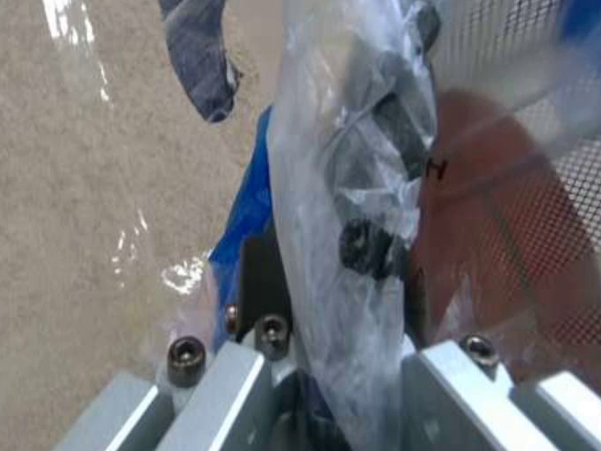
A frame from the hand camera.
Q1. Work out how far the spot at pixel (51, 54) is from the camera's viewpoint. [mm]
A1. 427 millimeters or so.

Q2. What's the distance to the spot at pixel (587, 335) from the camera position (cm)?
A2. Approximately 21.6 centimeters.

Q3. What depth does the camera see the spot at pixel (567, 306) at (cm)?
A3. Estimated at 22.0 centimeters.

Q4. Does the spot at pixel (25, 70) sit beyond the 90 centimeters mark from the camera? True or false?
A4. false

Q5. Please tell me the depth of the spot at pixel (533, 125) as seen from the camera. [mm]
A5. Around 211 millimeters.

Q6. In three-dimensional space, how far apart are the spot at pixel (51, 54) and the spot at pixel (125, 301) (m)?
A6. 0.214 meters

